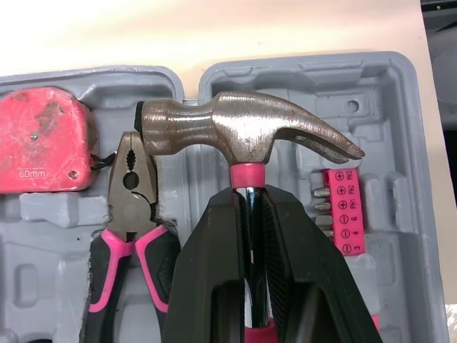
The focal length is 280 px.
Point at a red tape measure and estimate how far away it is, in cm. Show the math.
Location: (43, 139)
Endpoints: (48, 87), (48, 191)
Size in pixels = 191 − 87 = 104 px
Actual size ≈ 5.8 cm
Depth = focal length × actual size / size in pixels = 280 × 5.8 / 104 = 15.6 cm
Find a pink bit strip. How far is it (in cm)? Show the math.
Location: (342, 211)
Endpoints: (340, 169), (350, 255)
Size in pixels = √((350 − 340)² + (255 − 169)²) = 87 px
Actual size ≈ 4.6 cm
Depth = focal length × actual size / size in pixels = 280 × 4.6 / 87 = 14.8 cm
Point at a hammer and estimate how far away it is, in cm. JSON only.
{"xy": [243, 128], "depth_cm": 9.2}
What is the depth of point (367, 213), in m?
0.151
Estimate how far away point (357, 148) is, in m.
0.096
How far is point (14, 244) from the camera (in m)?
0.157
